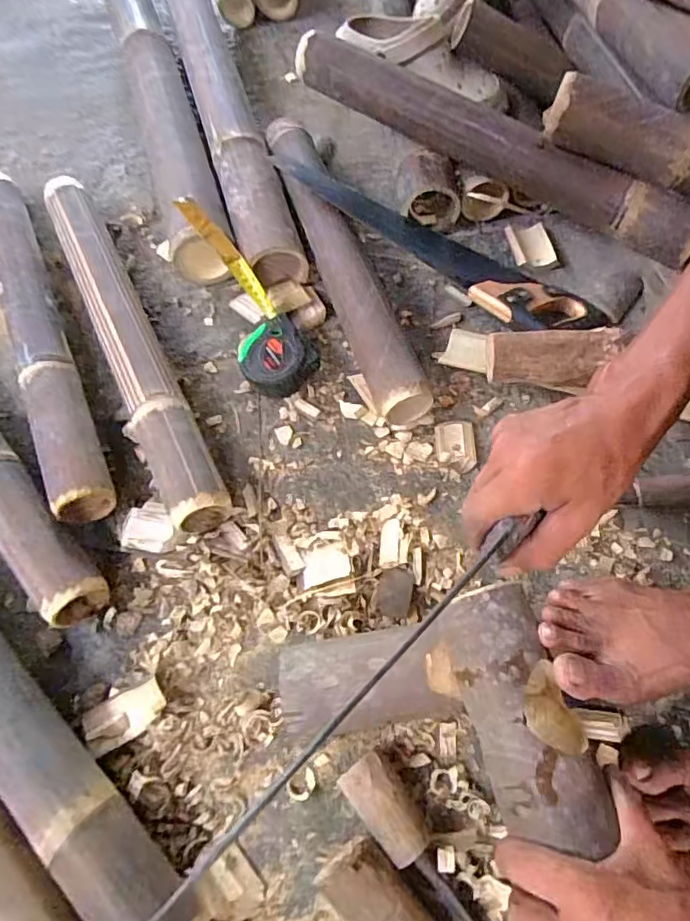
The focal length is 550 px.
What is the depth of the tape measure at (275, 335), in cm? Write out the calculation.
Endpoints: (173, 202), (311, 376)
Physical size ≈ 26.2 cm
Size in pixels = √((311 - 173)² + (376 - 202)²) = 222 px
Distance = focal length · physical size / size in pixels = 550 · 26.2 / 222 = 64.9 cm
